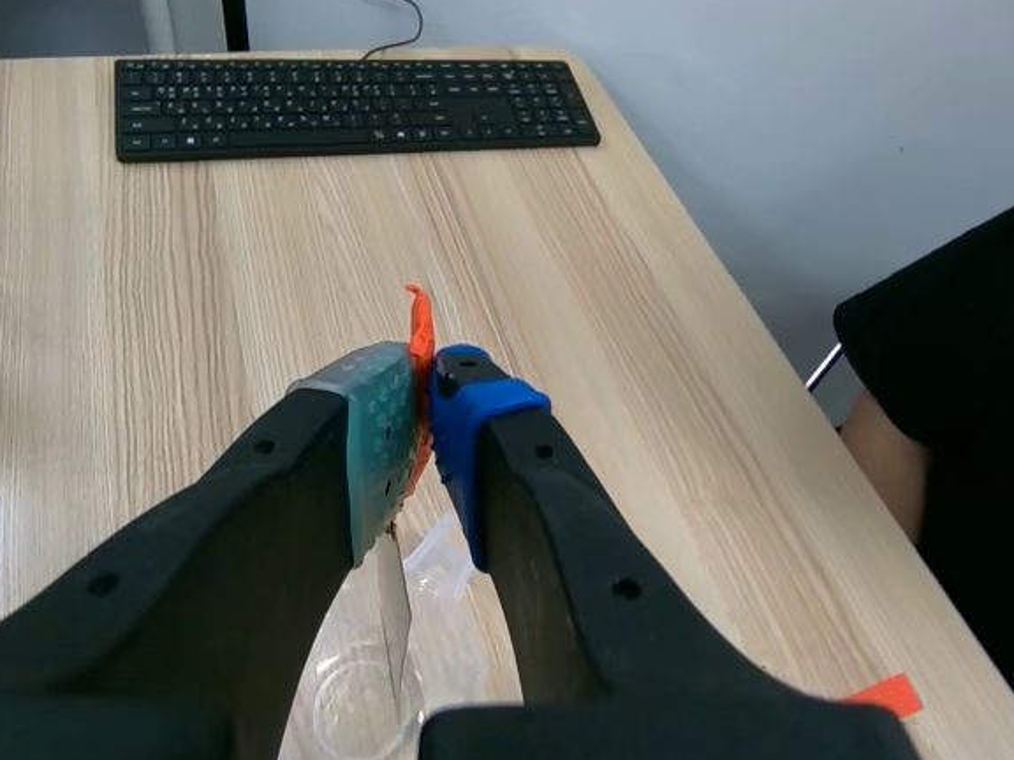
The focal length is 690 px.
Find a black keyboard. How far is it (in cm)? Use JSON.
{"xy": [182, 108], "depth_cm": 55.8}
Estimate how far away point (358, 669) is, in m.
0.355
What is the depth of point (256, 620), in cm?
7.9
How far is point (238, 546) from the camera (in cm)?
7.4
